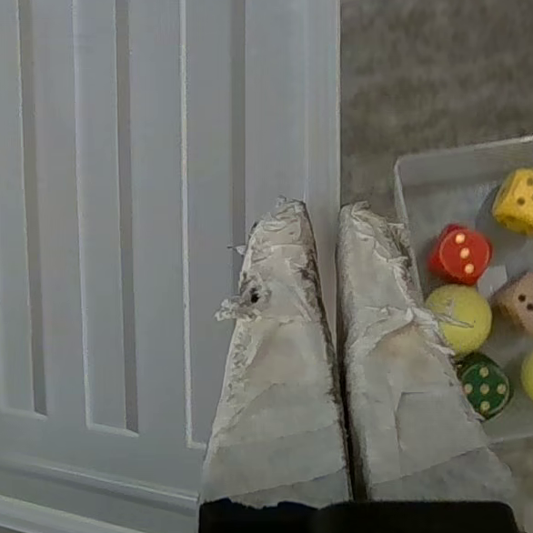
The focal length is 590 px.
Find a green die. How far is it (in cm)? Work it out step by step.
Pixel: (486, 386)
Opposite edges: (470, 353), (500, 412)
Apparent size = sqrt((500 - 470)^2 + (412 - 353)^2) = 66 px
Physical size ≈ 5.9 cm
Depth = focal length * physical size / apparent size = 590 * 5.9 / 66 = 52.7 cm
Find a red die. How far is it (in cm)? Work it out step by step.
Pixel: (460, 254)
Opposite edges: (434, 243), (486, 269)
Apparent size = sqrt((486 - 434)^2 + (269 - 243)^2) = 58 px
Physical size ≈ 5.4 cm
Depth = focal length * physical size / apparent size = 590 * 5.4 / 58 = 54.9 cm
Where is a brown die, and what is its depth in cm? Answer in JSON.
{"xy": [532, 303], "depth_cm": 55.1}
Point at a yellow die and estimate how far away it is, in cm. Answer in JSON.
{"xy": [527, 201], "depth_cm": 56.1}
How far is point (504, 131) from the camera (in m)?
0.628
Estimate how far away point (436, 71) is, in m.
0.641
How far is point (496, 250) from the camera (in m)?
0.607
